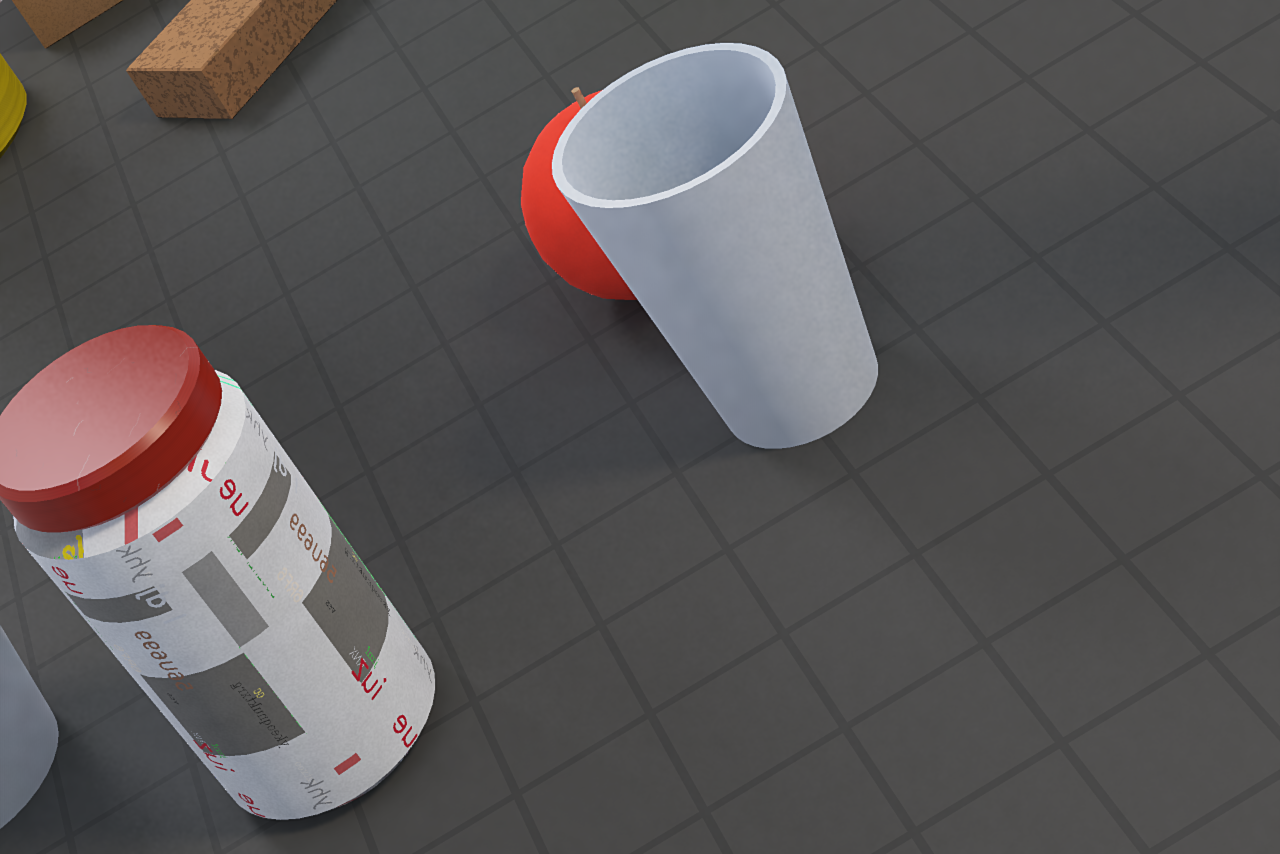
> How far off is point 506,735 from whoever took this picture? Answer in a sentence.
I'd say 64.5cm.
> In terms of distance from the camera, by what margin does point 461,324 exceed the cup @ 725,237? Answer in a sentence.
Point 461,324 is farther by 17.2cm.
> Estimate depth: point 139,599. Answer in a sentence.
I'd estimate 59.1cm.
> Distance of point 1031,421 from the lens? Tell me briefly.
Depth: 65.0cm.
> Distance from camera: which is greater, point 25,697 or the jar @ 212,571? Tell me briefly.
Point 25,697, I'd say.
> How far are the cup @ 725,237 and point 461,324 from each other? Tell me briefly.
Somewhere around 19.1cm.
> What is the depth value of point 1160,455? Answer in a sentence.
I'd estimate 62.1cm.
> What's the spatial distance between the jar @ 212,571 and point 104,597? Answer in a sentence.
That's roughly 2.8cm.
